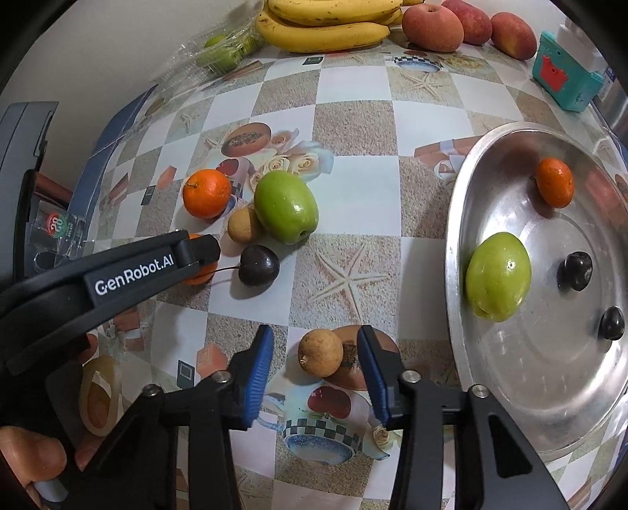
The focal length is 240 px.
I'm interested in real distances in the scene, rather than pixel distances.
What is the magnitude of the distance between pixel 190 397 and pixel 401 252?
0.130 metres

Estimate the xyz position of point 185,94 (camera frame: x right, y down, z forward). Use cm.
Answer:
(-19.3, -26.5, 25.4)

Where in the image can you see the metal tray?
(550, 373)

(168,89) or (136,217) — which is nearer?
(136,217)

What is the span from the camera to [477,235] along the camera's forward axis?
11.9 centimetres

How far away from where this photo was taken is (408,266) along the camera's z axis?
0.441ft

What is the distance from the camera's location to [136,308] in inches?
7.50

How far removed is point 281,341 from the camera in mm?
146

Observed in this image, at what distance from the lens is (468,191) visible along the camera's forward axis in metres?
0.103

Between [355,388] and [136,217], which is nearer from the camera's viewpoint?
[355,388]

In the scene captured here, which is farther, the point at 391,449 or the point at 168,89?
the point at 168,89

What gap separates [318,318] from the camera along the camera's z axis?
0.143 meters

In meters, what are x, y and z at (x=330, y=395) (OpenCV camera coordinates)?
(0.011, 0.075, 0.131)

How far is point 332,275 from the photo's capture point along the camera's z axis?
0.480 ft

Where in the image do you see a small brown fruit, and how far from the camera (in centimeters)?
(321, 352), 11.6 centimeters

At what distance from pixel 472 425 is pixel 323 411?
9.8 centimetres

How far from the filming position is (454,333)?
92mm

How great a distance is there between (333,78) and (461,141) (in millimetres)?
131

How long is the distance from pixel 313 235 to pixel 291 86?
16.4cm
